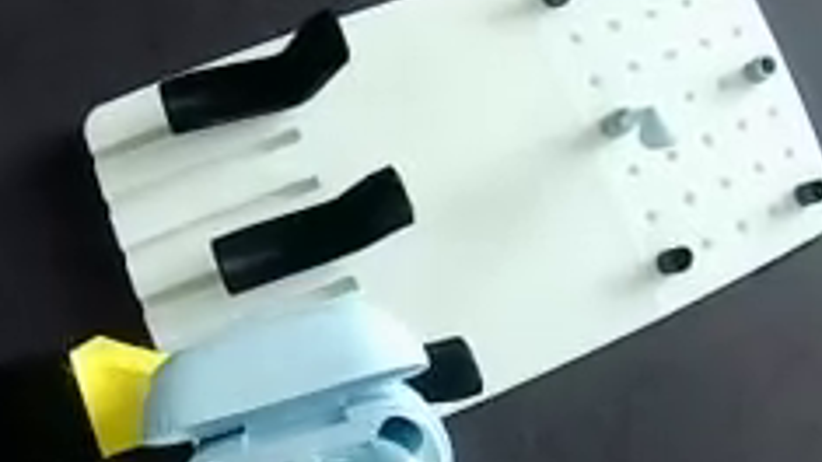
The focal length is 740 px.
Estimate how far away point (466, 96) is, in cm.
28.8
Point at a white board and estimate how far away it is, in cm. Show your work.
Pixel: (487, 92)
Opposite edges: (400, 2), (536, 377)
Size in the image = √((536 − 400)² + (377 − 2)²) = 399 px
Actual size ≈ 15.8 cm
Distance from the camera = focal length × actual size ÷ size in the image = 740 × 15.8 ÷ 399 = 29.3 cm
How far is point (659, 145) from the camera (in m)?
0.263
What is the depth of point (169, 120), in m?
0.250
